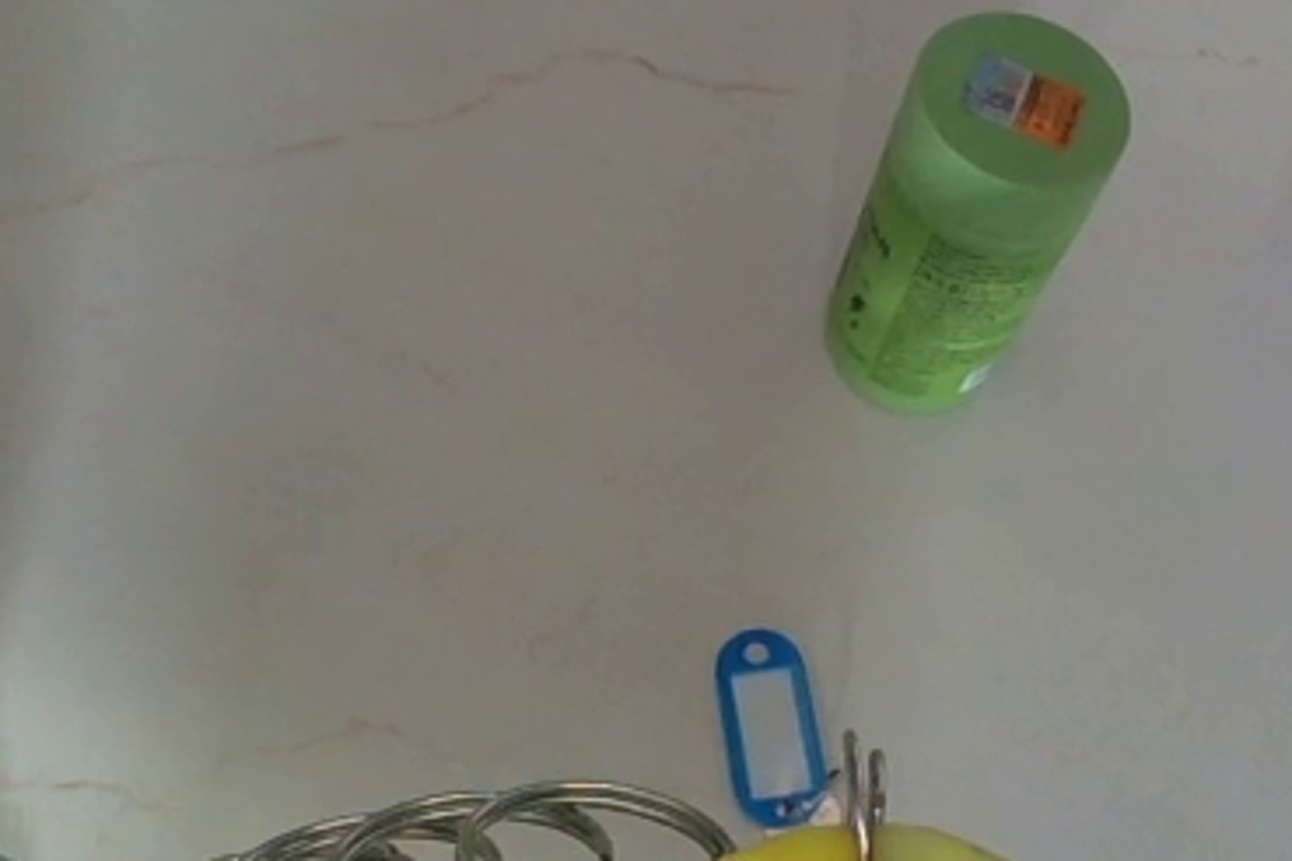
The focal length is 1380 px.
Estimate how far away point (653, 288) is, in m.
0.382
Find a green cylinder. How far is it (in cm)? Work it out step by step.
Position in the image: (971, 232)
Edge pixels: (874, 175), (1065, 252)
Size in the image = sqrt((1065 - 874)**2 + (252 - 175)**2) = 206 px
Physical size ~ 4.7 cm
Distance = focal length * physical size / size in the image = 1380 * 4.7 / 206 = 31.5 cm
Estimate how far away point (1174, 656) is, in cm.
36.2
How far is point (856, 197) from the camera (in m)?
0.410
